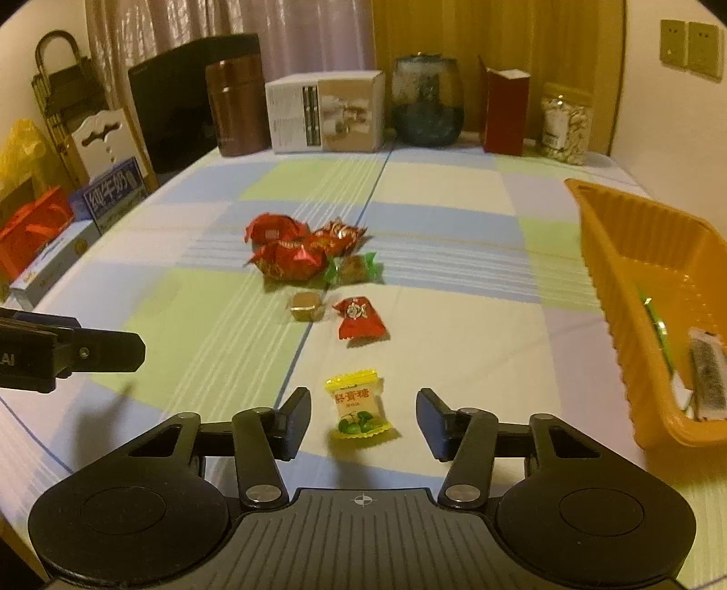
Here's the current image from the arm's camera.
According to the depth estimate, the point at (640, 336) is 135 mm from the camera.
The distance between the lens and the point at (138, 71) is 625 mm.
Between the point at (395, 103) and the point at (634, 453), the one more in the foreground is the point at (634, 453).
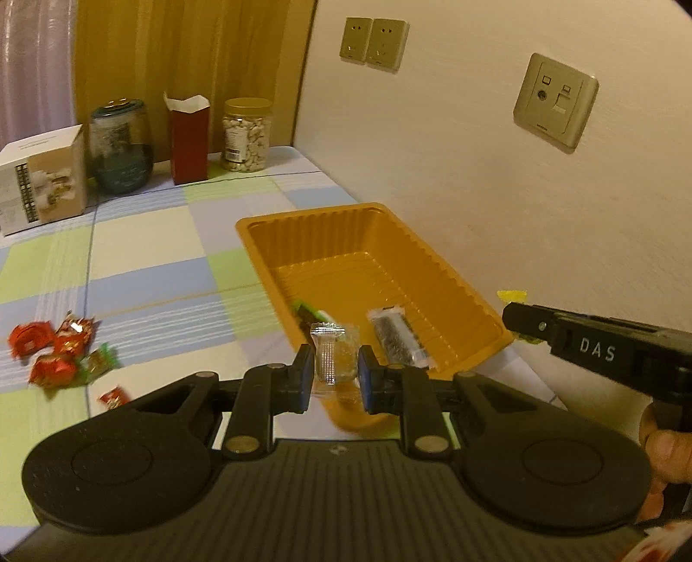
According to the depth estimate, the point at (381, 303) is 401 mm from the camera.
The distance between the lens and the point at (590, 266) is 270 mm.
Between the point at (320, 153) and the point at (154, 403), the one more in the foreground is the point at (154, 403).
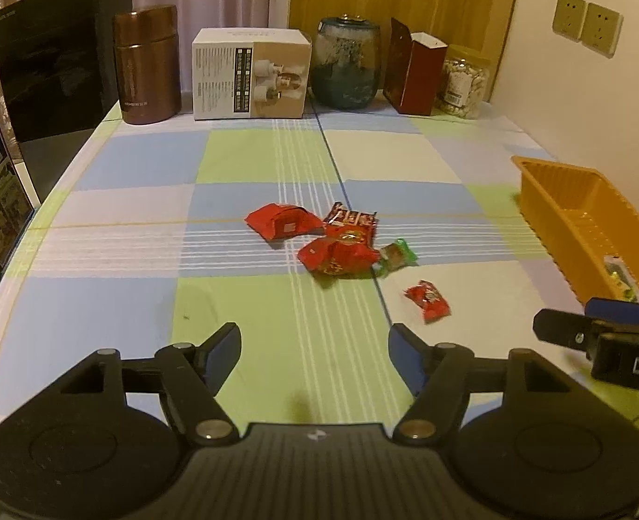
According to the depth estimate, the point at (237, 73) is 471 mm from the camera.
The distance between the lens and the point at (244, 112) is 520 mm.
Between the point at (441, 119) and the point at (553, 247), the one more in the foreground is the point at (553, 247).
